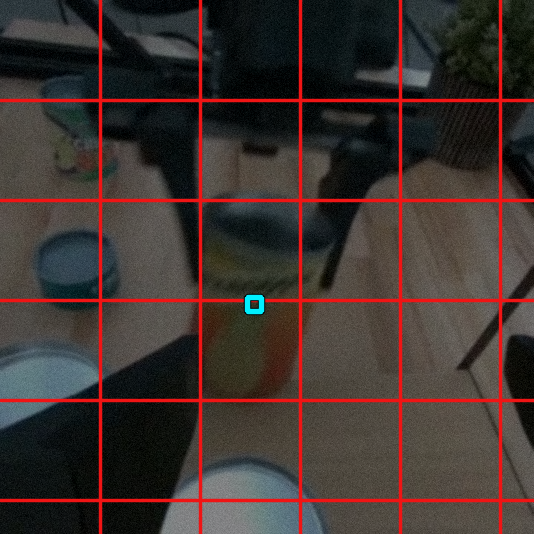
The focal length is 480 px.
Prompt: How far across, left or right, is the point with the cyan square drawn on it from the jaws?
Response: 0.042m left or so.

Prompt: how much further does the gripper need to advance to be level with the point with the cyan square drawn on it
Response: Something like 0.128m.

